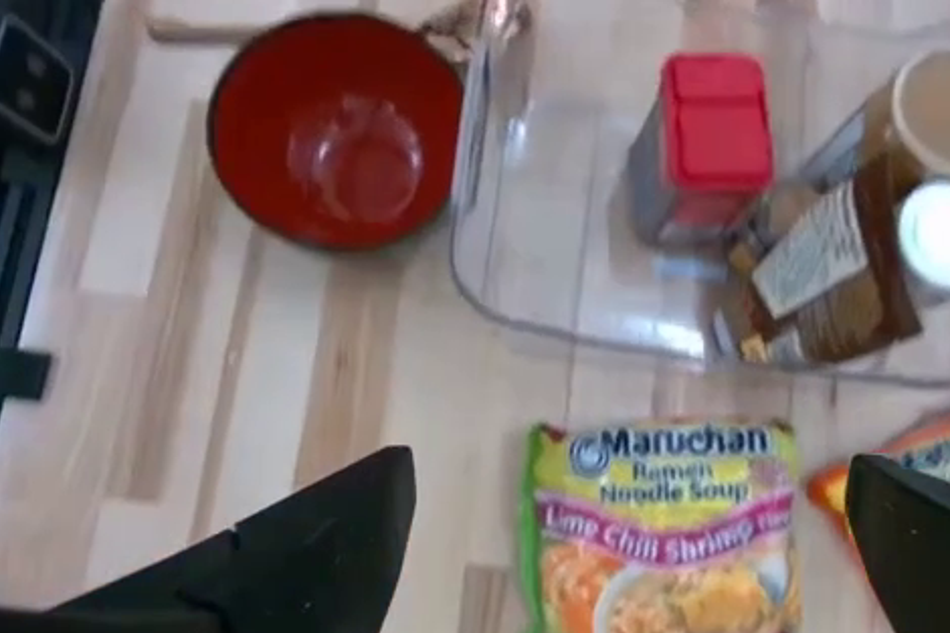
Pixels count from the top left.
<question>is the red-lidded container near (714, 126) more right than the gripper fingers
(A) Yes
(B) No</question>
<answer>A</answer>
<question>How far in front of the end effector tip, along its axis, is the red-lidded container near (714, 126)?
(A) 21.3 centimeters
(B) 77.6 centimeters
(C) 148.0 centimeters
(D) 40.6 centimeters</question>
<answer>A</answer>
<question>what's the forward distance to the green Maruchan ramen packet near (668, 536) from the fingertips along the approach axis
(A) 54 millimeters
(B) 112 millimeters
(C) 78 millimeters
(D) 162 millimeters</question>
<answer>D</answer>
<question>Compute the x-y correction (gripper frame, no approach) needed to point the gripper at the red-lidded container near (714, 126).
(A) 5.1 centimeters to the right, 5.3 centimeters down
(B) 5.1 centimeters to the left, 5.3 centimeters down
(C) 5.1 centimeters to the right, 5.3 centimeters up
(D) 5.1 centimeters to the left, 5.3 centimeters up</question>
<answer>C</answer>
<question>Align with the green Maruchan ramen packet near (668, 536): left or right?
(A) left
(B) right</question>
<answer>B</answer>
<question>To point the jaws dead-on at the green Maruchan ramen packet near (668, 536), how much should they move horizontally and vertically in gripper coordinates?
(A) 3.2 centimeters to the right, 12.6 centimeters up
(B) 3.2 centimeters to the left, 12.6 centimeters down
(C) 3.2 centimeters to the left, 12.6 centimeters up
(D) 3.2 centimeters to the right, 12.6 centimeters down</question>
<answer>D</answer>
